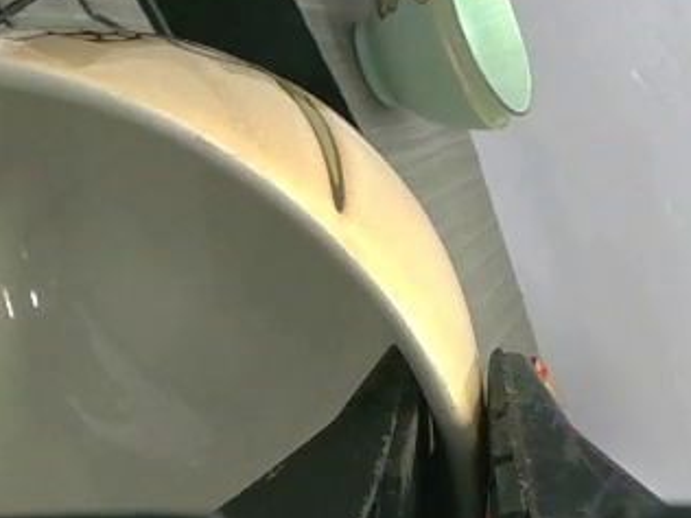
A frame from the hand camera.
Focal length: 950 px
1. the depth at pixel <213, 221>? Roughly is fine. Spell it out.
Sixteen centimetres
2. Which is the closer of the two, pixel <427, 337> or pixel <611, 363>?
Pixel <427, 337>
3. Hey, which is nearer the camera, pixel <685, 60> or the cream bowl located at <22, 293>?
The cream bowl located at <22, 293>
